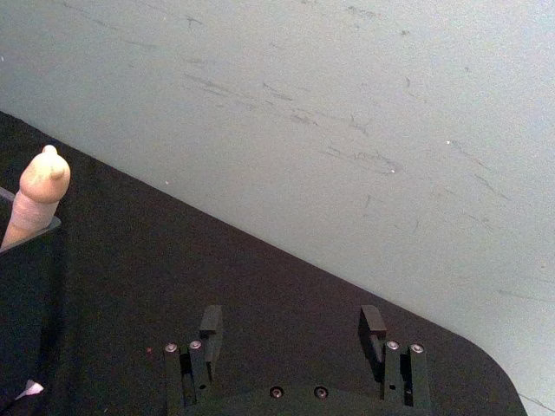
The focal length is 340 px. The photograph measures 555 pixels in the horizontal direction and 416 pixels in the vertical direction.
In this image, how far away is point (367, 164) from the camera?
388 mm

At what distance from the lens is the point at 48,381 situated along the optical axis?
21.7 cm

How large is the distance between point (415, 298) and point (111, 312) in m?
0.349

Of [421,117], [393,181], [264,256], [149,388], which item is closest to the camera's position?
[149,388]

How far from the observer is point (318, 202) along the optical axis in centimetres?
42.0

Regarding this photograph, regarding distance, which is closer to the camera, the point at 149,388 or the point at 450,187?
the point at 149,388

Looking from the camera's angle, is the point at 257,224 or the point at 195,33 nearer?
the point at 195,33

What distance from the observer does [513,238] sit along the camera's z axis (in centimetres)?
37.3

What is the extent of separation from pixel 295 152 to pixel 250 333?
0.209m

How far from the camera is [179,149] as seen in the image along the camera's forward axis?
448 mm

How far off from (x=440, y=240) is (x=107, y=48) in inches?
18.49

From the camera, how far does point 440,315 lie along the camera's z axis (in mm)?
431

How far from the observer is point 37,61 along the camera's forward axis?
0.461 metres

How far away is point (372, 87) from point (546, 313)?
0.330 m

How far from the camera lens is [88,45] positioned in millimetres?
432

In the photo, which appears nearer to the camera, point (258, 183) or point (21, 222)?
point (21, 222)

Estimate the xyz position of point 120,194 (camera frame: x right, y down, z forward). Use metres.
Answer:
(-0.194, -0.017, 0.424)

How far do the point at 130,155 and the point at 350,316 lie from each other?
14.06 inches

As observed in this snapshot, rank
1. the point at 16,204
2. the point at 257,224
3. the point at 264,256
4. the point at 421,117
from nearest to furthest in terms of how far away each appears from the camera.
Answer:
the point at 16,204, the point at 421,117, the point at 264,256, the point at 257,224

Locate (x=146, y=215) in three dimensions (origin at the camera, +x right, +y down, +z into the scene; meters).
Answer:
(-0.154, 0.008, 0.407)

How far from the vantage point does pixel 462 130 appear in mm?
349

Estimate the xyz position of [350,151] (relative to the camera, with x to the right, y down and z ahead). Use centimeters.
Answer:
(8.5, -6.5, 38.8)

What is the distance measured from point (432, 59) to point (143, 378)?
378mm
